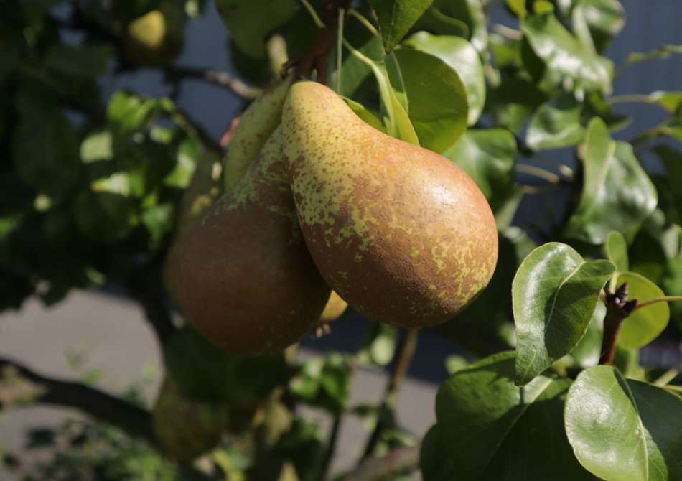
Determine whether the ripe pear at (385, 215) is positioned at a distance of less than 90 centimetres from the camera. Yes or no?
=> Yes.
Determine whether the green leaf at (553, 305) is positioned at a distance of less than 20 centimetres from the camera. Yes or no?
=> No.
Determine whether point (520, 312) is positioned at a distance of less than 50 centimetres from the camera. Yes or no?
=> Yes.
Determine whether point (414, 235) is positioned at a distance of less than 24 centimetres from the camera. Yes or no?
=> No.
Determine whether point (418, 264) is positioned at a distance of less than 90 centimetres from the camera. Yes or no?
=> Yes.
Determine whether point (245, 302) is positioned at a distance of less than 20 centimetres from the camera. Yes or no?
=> No.
